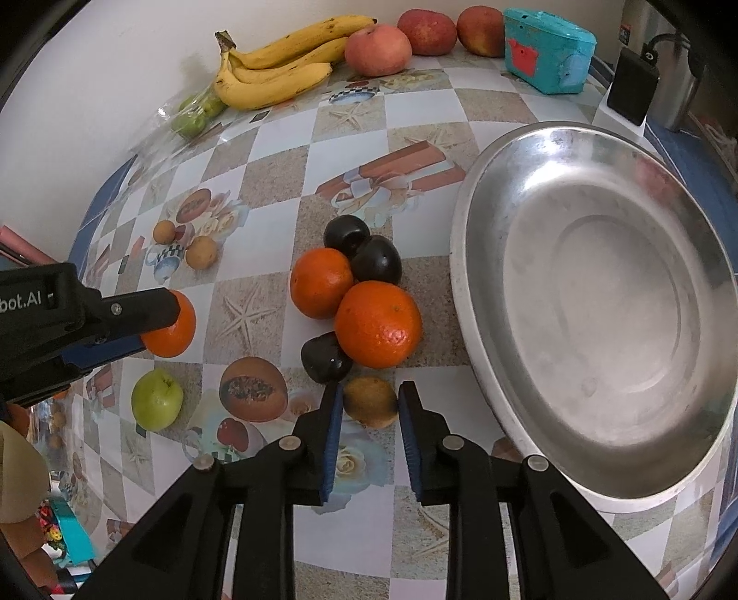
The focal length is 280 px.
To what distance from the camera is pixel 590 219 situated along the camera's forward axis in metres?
0.14

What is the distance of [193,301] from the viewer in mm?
193

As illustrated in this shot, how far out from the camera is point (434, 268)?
154 millimetres

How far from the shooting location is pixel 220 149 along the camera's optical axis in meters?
0.25

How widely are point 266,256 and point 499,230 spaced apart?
151 millimetres

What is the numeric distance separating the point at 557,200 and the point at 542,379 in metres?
0.12

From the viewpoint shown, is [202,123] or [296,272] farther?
[202,123]

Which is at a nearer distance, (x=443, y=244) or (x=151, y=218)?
(x=443, y=244)

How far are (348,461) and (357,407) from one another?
0.117 feet

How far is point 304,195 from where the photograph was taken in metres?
0.19

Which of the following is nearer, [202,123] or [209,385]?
[209,385]

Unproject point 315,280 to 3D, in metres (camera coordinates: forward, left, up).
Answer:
(0.134, 0.025, 0.018)

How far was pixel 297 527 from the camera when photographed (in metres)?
0.13

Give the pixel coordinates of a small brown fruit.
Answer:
(370, 400)

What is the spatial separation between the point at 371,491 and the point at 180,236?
26.9 centimetres

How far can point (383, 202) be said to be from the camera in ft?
0.57

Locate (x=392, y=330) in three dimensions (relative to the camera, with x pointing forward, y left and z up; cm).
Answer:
(11.7, -1.0, -0.6)

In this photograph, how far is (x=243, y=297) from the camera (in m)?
0.18
